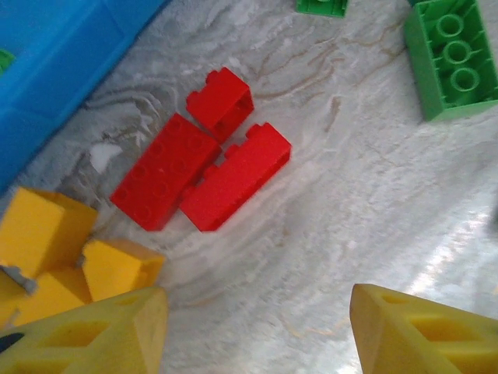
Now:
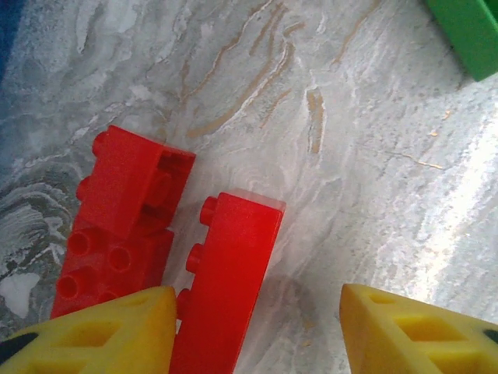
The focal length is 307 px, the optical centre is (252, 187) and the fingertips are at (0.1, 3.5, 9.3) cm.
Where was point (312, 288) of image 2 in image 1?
[296, 211]
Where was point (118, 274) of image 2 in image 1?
[191, 151]
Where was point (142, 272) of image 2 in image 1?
[205, 155]
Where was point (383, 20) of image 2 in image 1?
[388, 73]
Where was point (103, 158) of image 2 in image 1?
[214, 82]
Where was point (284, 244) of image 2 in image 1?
[289, 179]
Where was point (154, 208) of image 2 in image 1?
[223, 125]
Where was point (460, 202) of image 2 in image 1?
[399, 188]
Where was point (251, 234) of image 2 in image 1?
[268, 151]
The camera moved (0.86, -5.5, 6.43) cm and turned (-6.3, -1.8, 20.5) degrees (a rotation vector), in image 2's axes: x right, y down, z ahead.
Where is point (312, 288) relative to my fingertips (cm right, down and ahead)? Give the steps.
Same point in image 1: (296, 211)
Lens distortion: small
Without the rotation = (296, 211) rotated by (6.3, 1.8, -20.5) degrees = (305, 159)
Disparity in y = 159 - 288 = -129 px
Pixels from centre = 159 - 187 = -28 px
Depth = (focal length × move down - pixels from centre × move ahead) / disparity = (307 × (-5.5) - (-28) × 6.43) / (-129) = (-1688.5 - (-180.04)) / (-129) = -1508.46 / (-129) = 11.7 cm
Right of the camera = (x - centre x) × depth / focal length = (312 - 252) × 11.7 / 307 = 2.3 cm
Down from the camera = (y - centre y) × depth / focal length = (288 - 187) × 11.7 / 307 = 3.8 cm
From the fingertips = (right, down, depth) - fingertips = (2.3, 3.8, 11.7) - (0.1, 3.5, 9.3) = (2.2, 0.3, 2.4) cm
Would the fingertips close on that exact spot? no
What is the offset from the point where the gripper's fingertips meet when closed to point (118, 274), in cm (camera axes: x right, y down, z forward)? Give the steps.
Same point in image 1: (191, 151)
Lens distortion: small
Without the rotation = (191, 151) rotated by (6.3, 1.8, -20.5) degrees = (185, 140)
Disparity in y = 140 - 274 = -134 px
Pixels from centre = 140 - 187 = -47 px
Depth = (focal length × move down - pixels from centre × move ahead) / disparity = (307 × (-5.5) - (-47) × 6.43) / (-134) = (-1688.5 - (-302.21)) / (-134) = -1386.29 / (-134) = 10.3 cm
Right of the camera = (x - centre x) × depth / focal length = (118 - 252) × 10.3 / 307 = -4.5 cm
Down from the camera = (y - centre y) × depth / focal length = (274 - 187) × 10.3 / 307 = 2.9 cm
From the fingertips = (right, down, depth) - fingertips = (-4.5, 2.9, 10.3) - (0.1, 3.5, 9.3) = (-4.6, -0.6, 1.0) cm
Would the fingertips close on that exact spot? maybe
